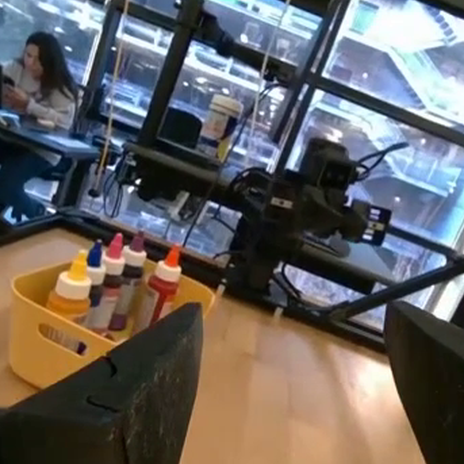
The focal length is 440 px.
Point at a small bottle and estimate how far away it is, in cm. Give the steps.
Position in the image: (134, 250)
Endpoints: (120, 329), (139, 233)
Size in pixels = √((139 − 120)² + (329 − 233)²) = 98 px
True size ≈ 11.3 cm
Depth = focal length × true size ÷ size in pixels = 440 × 11.3 ÷ 98 = 50.7 cm
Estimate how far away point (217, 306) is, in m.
0.701
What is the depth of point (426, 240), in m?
3.737
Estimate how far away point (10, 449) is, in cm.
3.6
